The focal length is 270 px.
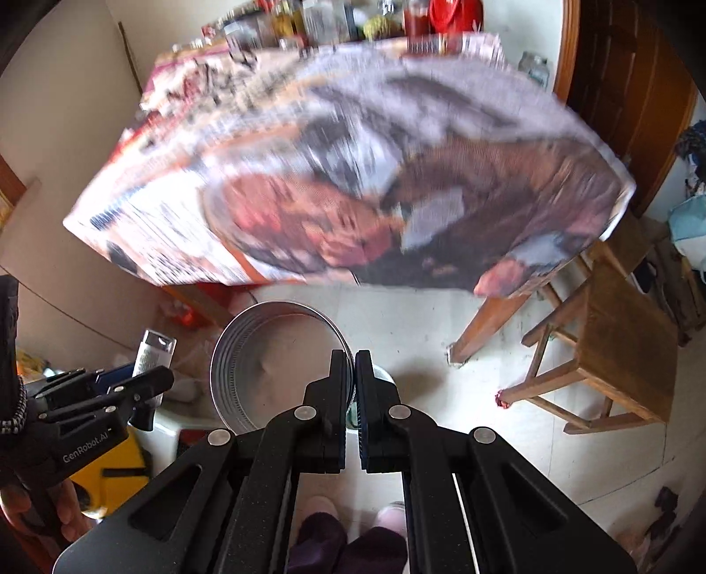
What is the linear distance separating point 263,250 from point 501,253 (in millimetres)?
253

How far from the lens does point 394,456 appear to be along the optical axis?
0.215ft

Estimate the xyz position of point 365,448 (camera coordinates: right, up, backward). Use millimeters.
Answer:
(6, -45, -69)

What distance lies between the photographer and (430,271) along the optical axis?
0.285 metres

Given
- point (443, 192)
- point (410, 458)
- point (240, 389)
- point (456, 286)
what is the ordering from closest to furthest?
point (410, 458) < point (240, 389) < point (443, 192) < point (456, 286)

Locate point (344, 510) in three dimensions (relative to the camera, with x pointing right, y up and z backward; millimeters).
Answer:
(0, -651, -616)

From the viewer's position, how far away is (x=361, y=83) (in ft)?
0.771

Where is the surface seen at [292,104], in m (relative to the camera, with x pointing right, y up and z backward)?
(-0.054, 0.193, -0.229)

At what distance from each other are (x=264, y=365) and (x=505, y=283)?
27.4 cm

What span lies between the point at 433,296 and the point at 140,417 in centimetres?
88.0

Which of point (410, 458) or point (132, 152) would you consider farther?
point (132, 152)

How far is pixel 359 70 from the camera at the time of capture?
0.872ft

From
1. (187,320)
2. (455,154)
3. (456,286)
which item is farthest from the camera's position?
(187,320)

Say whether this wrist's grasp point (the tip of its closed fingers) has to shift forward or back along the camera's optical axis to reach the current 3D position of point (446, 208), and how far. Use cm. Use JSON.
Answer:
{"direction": "forward", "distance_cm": 7.0}

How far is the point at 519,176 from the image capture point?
15.4cm

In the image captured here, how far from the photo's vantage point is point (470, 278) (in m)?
0.286

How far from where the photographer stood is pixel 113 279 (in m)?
0.731

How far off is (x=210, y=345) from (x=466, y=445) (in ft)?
3.385

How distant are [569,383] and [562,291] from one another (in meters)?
0.597

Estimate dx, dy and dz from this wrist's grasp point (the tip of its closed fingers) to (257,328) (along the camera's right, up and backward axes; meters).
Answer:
(-0.047, 0.017, -0.010)

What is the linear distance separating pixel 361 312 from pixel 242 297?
1.539ft

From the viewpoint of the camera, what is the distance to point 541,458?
569 millimetres

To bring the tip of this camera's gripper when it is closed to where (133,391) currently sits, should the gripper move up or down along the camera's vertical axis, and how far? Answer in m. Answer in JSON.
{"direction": "down", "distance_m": 0.026}

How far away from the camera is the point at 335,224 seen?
0.238 meters

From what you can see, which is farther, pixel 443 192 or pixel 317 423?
pixel 443 192

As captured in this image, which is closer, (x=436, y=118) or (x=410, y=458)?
(x=410, y=458)

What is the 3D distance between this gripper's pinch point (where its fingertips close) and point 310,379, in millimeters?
20
